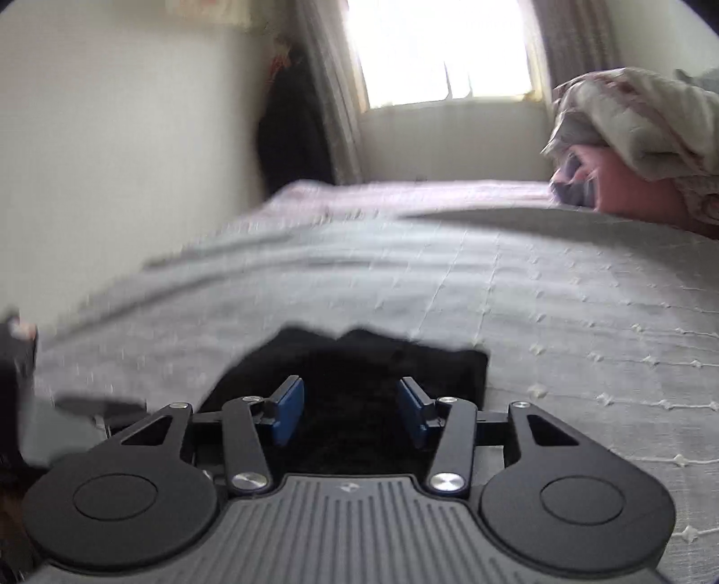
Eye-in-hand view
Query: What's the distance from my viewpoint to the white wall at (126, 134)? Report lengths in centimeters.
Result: About 120.6 centimeters.
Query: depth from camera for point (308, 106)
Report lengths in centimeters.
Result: It's about 200.5 centimeters away.
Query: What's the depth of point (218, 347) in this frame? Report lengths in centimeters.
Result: I'd estimate 43.9 centimeters.
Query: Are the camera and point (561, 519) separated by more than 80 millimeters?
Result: No.
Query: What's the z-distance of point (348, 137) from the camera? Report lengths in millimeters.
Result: About 2125 millimeters.
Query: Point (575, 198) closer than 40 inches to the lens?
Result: Yes.
